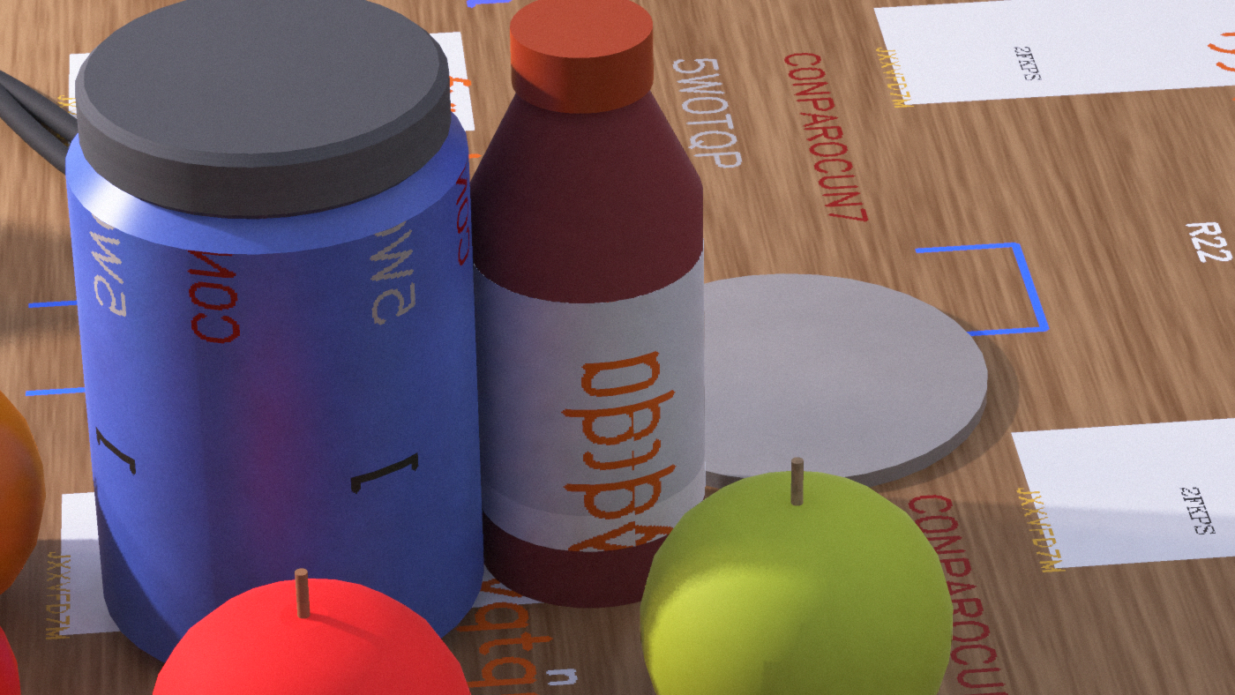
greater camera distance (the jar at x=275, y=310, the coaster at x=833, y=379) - the coaster
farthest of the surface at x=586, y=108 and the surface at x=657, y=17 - the surface at x=657, y=17
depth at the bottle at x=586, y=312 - 94.2 centimetres
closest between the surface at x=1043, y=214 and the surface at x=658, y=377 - the surface at x=658, y=377
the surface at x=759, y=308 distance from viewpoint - 108.2 centimetres
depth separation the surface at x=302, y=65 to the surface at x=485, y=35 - 29.8 centimetres
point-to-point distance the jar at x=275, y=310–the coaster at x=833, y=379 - 19.5 centimetres
